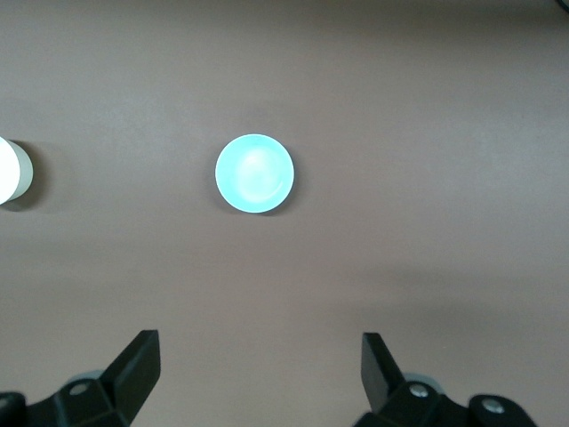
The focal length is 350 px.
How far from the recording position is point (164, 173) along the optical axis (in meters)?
0.572

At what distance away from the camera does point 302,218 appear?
0.574 meters

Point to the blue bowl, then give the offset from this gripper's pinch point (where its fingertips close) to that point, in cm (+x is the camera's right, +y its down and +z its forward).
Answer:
(255, 173), offset (-4.0, -12.8, 39.6)

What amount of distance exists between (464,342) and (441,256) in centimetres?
15.4

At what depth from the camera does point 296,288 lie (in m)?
0.582

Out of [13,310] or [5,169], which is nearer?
[5,169]

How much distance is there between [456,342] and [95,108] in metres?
0.725

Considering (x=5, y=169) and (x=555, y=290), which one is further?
(x=555, y=290)

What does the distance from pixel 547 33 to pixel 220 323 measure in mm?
714

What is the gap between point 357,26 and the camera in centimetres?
54.9

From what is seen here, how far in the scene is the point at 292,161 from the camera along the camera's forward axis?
56.7 centimetres

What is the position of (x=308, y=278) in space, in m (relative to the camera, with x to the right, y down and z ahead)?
(0.036, 0.108, 0.580)

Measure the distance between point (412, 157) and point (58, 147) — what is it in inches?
23.19

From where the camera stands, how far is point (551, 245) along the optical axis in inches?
22.45

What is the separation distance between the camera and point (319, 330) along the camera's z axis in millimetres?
586

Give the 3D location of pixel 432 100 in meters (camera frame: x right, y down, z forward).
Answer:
(0.237, -0.185, 0.556)

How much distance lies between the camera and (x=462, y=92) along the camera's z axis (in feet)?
1.820
